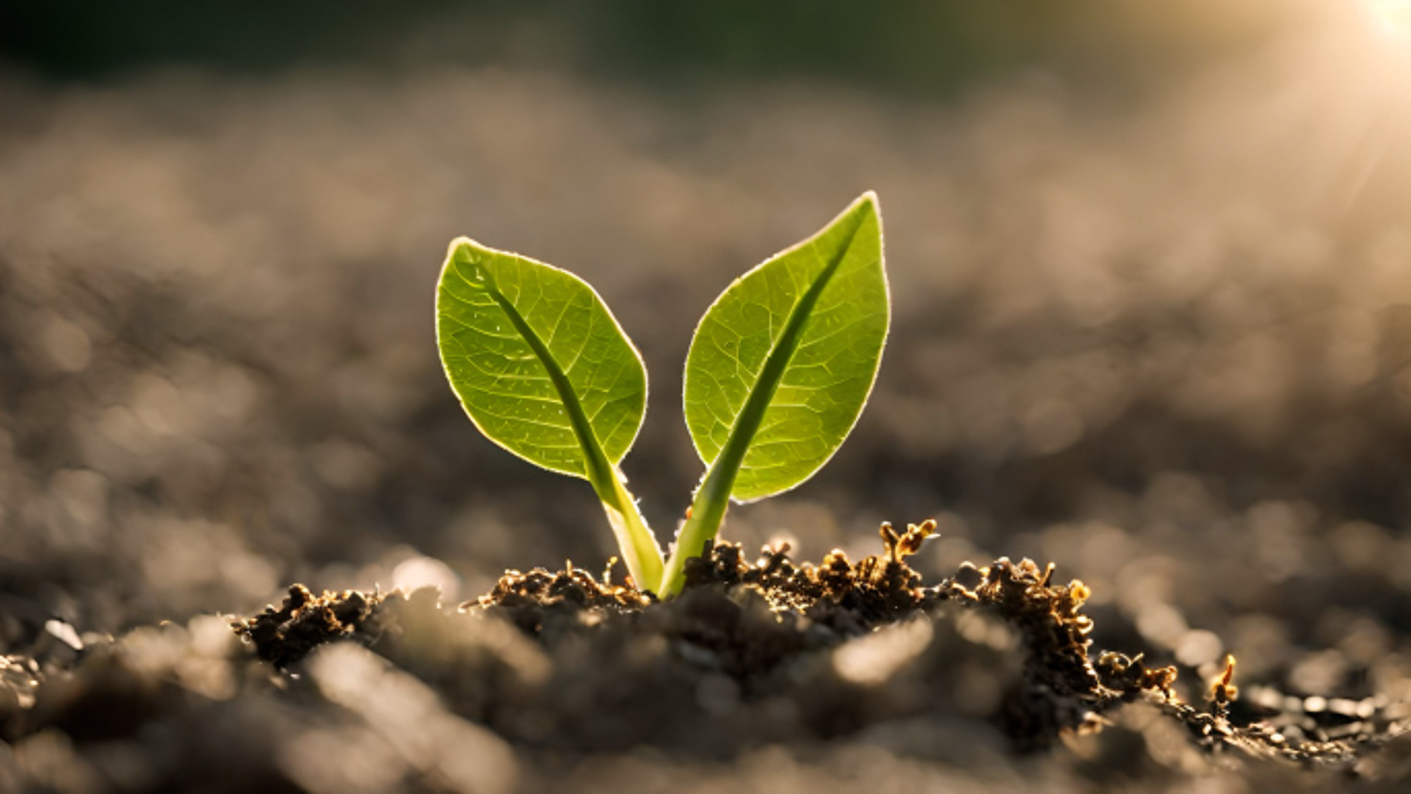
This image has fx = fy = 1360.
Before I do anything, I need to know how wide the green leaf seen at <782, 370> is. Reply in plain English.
Somewhere near 20 mm.
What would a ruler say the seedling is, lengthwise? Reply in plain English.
It's about 46 mm long.
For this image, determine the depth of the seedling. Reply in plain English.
About 147 mm from the camera.
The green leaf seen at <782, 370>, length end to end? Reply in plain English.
Roughly 48 mm at its longest.
